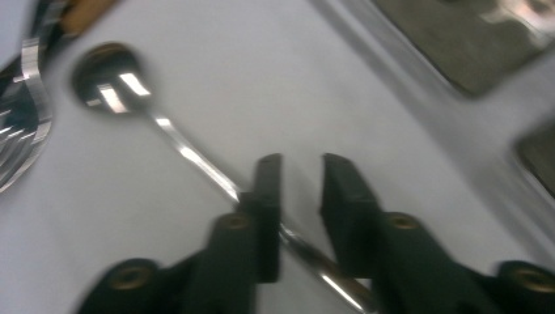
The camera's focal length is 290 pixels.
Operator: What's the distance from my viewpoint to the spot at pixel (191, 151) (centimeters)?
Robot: 13.4 cm
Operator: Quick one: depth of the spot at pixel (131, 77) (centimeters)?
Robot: 14.4 cm
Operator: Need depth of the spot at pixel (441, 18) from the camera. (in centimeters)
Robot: 13.6 cm
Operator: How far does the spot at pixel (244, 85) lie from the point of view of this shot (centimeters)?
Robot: 14.1 cm
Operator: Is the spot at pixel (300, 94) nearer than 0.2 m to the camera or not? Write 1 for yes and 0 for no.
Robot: 1
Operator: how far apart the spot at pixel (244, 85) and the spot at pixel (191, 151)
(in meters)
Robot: 0.041 m
